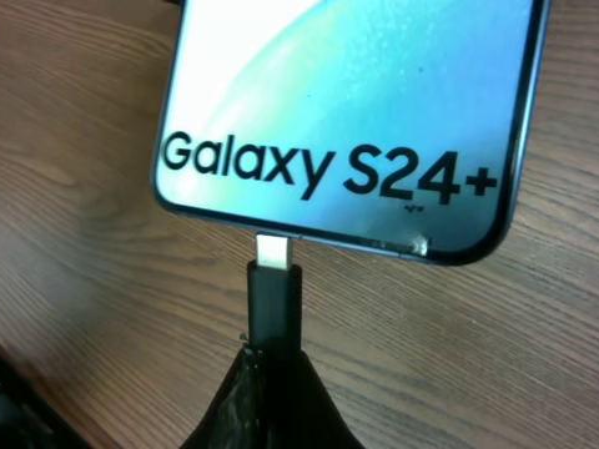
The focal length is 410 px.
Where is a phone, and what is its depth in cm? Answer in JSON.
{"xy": [346, 105], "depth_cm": 7.6}
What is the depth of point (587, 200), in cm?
23.1
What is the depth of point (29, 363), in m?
0.40
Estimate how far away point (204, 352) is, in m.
0.32
